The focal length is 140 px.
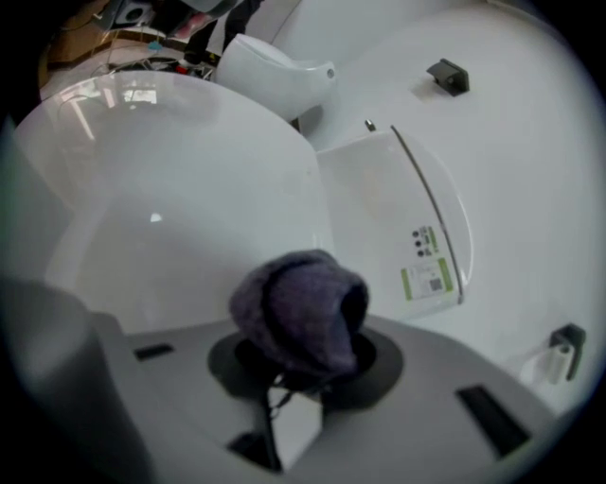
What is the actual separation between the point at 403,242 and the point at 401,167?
13.5 cm

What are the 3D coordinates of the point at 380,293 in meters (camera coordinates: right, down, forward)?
(0.119, 0.087, 0.205)

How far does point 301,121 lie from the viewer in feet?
3.56

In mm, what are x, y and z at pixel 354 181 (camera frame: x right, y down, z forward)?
(97, -115, 262)

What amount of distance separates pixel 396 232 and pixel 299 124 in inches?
54.18

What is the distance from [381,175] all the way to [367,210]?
7.3cm

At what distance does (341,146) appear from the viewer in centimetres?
28.8

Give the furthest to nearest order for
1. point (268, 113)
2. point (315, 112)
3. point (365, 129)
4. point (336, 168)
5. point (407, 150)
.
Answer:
point (315, 112)
point (365, 129)
point (336, 168)
point (407, 150)
point (268, 113)

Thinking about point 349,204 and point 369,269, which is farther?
point 349,204

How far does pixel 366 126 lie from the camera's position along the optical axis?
25.5 centimetres

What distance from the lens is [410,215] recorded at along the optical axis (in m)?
0.20

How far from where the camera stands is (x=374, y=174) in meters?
0.24

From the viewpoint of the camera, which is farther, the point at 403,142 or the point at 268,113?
the point at 403,142

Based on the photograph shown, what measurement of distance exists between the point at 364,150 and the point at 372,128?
7.0 cm

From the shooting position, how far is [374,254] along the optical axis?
22.6 centimetres

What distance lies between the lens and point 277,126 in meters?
0.18

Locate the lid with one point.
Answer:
[162, 218]

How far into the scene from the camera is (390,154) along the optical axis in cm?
22.4

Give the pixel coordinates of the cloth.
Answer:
(301, 311)
